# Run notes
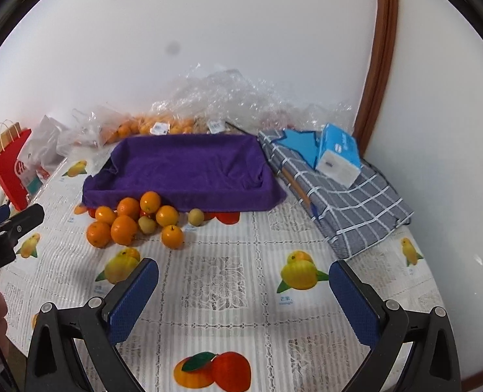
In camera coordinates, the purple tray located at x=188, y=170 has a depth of 394 mm.
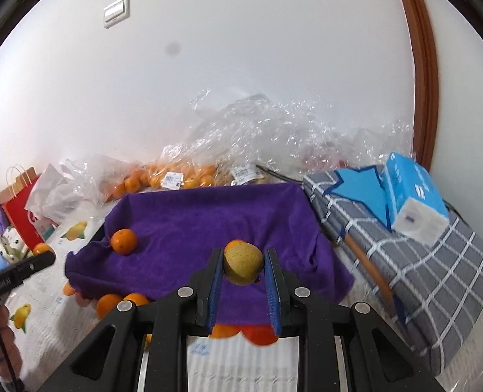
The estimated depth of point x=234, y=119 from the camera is 426 mm.
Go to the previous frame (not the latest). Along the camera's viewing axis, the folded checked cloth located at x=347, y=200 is 348 mm out.
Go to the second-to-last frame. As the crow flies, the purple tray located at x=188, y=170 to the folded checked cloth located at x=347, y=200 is 319 mm.
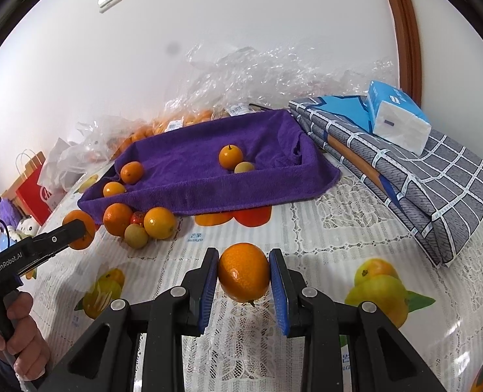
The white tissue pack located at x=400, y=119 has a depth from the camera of 190 mm.
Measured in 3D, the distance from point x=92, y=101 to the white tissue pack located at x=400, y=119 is 815 mm.
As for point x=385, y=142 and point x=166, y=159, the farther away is point x=166, y=159.
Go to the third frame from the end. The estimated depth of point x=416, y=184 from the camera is 409 mm.
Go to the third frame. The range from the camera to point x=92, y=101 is 493 mm.
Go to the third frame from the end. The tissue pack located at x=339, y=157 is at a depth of 350 mm.
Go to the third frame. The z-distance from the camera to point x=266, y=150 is 285 mm.
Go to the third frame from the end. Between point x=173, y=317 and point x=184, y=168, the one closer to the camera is point x=173, y=317.
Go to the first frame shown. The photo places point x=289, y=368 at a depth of 154 mm.
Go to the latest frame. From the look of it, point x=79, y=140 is 587 mm from the camera.
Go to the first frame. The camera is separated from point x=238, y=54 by 472 mm.
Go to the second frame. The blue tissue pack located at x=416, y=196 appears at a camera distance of 177 mm.
